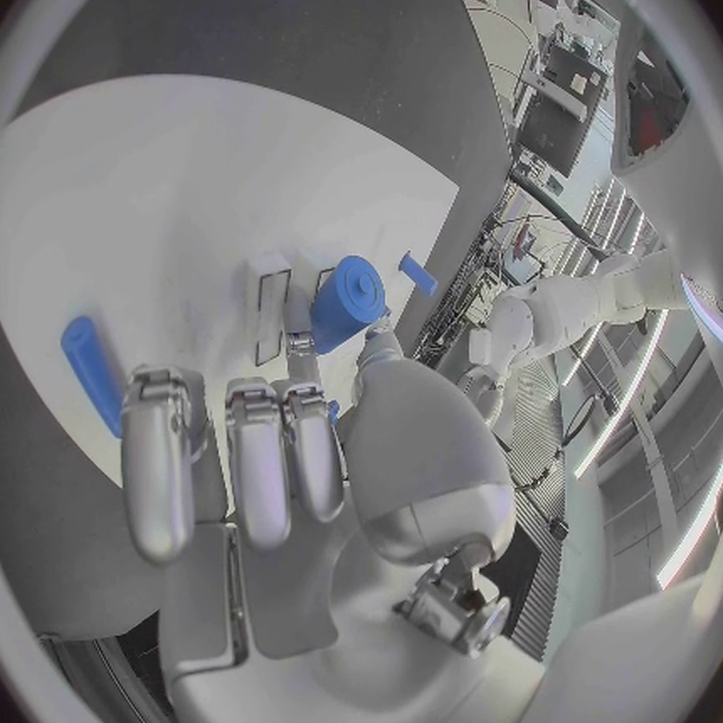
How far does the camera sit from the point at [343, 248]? 15.0 cm
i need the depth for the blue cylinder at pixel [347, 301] 11.4 cm
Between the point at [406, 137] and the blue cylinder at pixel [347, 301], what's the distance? 11.6 cm
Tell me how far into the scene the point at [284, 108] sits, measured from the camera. 6.8 cm
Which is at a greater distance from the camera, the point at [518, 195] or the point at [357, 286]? The point at [518, 195]
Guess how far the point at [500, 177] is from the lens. 40.8 cm
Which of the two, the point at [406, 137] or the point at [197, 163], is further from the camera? The point at [406, 137]
